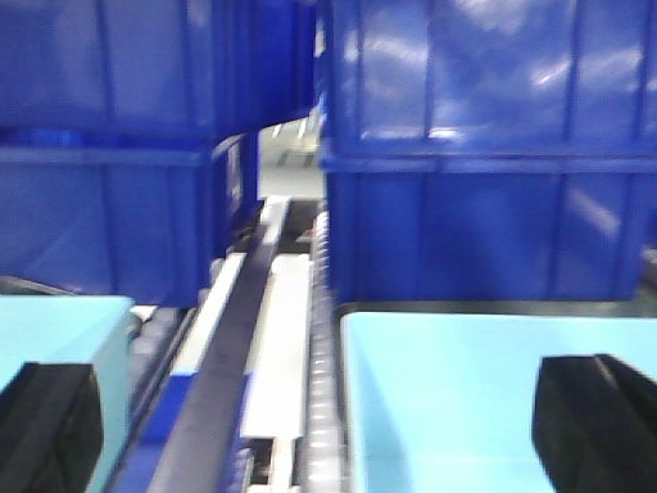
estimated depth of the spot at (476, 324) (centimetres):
40
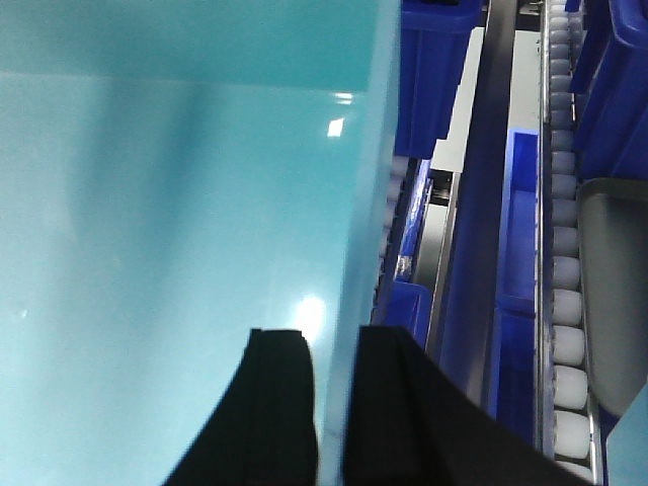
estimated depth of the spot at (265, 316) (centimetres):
20
